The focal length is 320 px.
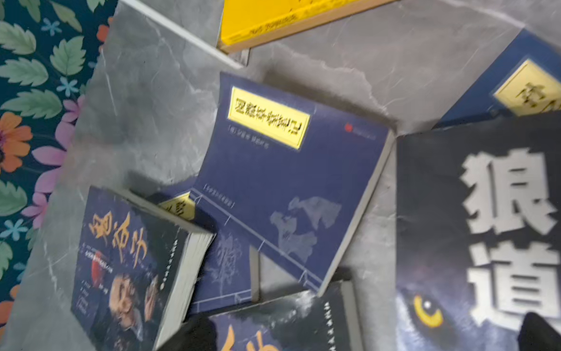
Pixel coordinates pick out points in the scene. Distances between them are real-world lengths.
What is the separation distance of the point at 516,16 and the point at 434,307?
0.673 feet

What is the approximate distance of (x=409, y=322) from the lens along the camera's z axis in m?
0.200

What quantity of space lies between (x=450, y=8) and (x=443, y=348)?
0.783 feet

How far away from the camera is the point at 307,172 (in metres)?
0.285

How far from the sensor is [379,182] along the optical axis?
0.255 meters

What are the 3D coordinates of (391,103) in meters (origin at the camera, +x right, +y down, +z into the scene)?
(0.095, -0.058, 0.259)

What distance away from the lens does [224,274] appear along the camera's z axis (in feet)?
1.111

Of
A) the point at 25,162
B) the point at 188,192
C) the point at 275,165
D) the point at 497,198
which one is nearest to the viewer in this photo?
the point at 497,198

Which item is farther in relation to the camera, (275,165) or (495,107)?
(275,165)

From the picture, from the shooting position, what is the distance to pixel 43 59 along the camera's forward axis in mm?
709

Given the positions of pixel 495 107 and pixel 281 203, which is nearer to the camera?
pixel 495 107

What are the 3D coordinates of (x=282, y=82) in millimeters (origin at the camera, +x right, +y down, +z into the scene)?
(4, -94, 353)

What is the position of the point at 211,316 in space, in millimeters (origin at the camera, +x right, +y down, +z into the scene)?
(-55, 116, 322)

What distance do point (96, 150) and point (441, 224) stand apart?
560mm

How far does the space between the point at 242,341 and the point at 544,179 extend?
0.257 meters

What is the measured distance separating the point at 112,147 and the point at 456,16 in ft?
1.704

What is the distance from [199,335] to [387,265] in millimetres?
174

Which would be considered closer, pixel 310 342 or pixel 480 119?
pixel 480 119

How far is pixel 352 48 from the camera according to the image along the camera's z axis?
29.8 centimetres

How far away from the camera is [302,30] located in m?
0.347

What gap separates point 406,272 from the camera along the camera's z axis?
205mm

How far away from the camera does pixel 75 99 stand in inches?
29.34

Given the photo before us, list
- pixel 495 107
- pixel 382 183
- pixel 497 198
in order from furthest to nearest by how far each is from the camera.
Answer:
pixel 382 183 > pixel 495 107 > pixel 497 198
